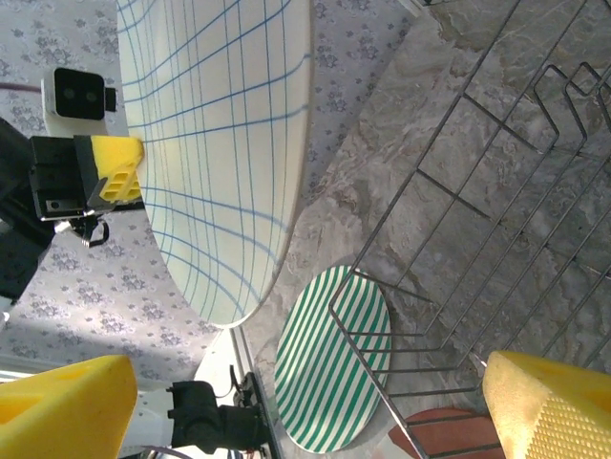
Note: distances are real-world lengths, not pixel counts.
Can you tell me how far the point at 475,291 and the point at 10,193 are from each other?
470 mm

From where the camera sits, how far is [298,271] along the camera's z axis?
684mm

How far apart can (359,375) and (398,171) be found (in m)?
0.289

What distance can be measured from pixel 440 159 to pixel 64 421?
0.490 m

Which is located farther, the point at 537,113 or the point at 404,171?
the point at 404,171

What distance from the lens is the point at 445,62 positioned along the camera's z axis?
1.809 ft

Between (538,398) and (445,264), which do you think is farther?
(445,264)

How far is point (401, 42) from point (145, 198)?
1.922ft

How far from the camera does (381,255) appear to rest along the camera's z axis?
0.514m

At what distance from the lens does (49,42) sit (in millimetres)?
567

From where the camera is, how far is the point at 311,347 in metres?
0.559

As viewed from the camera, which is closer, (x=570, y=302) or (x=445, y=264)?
(x=570, y=302)

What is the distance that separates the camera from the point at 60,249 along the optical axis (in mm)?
697

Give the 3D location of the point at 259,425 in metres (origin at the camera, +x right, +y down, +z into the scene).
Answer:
(-0.076, 0.310, 0.590)

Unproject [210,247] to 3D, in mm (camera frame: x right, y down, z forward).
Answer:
(-49, 9, 190)

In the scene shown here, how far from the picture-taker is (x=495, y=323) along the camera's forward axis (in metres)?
0.348

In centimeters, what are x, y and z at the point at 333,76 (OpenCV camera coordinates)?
(5.2, -29.9, 72.3)

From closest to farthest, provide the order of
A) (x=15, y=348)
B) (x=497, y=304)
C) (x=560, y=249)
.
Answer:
(x=560, y=249) < (x=497, y=304) < (x=15, y=348)

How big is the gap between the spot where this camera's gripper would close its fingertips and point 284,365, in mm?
539

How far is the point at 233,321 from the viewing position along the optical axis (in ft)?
0.542

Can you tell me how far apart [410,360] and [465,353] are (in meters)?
0.072

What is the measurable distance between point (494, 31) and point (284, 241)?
523 mm

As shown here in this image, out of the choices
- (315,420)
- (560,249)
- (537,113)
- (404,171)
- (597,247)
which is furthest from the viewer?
(404,171)

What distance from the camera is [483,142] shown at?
438 mm

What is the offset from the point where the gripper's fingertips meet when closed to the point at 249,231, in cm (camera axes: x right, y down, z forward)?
(-2.3, -3.5, 5.0)

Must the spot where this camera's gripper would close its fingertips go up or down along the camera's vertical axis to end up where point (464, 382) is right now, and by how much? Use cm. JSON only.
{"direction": "down", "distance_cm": 11.0}

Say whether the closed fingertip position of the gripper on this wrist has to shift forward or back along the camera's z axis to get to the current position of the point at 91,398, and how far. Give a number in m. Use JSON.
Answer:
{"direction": "back", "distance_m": 0.017}
